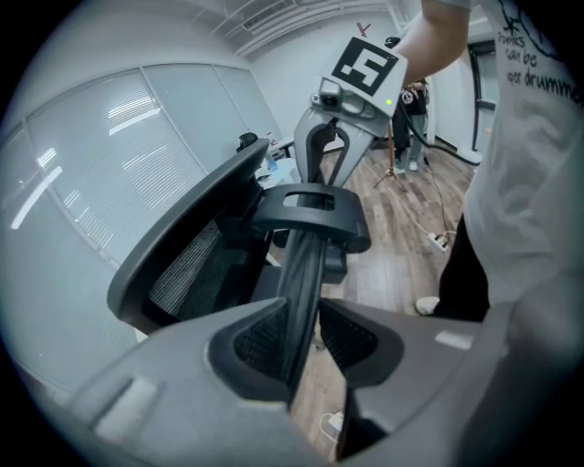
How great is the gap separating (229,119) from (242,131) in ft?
0.912

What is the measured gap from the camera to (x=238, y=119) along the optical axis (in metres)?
1.718

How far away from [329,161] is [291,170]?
93.55 inches

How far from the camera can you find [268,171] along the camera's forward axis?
1.271m

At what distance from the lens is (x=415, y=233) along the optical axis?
42.53 inches

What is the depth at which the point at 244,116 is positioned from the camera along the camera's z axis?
5.971 ft

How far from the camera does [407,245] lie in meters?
1.056

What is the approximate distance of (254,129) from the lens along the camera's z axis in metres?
2.050

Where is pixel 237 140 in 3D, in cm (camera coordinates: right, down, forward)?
(-84.8, -138.8, 171.8)

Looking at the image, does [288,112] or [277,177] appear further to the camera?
[288,112]

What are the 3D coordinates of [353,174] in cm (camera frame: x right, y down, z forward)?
(100.8, -102.4, 217.0)

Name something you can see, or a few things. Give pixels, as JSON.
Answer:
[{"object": "black rim bar", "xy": [306, 259]}]

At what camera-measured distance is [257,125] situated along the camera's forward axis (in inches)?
84.33

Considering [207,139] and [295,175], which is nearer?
[295,175]

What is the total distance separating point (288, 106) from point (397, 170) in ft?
8.781

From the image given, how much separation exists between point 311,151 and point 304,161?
0.055ft

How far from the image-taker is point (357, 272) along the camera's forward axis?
1123mm

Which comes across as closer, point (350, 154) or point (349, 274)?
point (350, 154)
